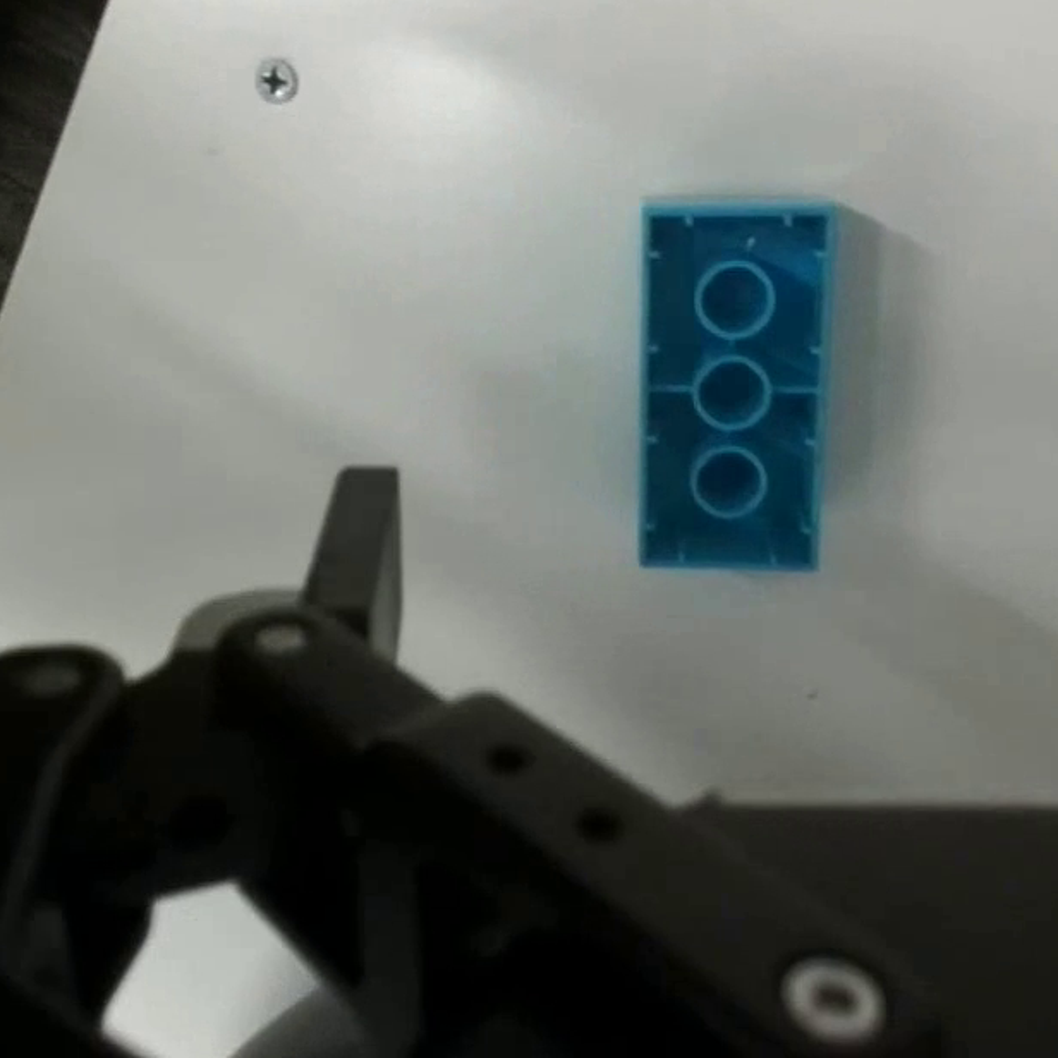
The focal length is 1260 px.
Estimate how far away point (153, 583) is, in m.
0.27
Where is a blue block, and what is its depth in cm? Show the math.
Position in the image: (734, 364)
Edges: (735, 567), (739, 203)
Apparent span = √((739 − 735)² + (567 − 203)²) = 364 px
Physical span ≈ 6.4 cm
Distance from the camera = focal length × physical span / apparent span = 1260 × 6.4 / 364 = 22.2 cm
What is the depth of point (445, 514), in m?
0.25
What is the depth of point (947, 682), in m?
0.25
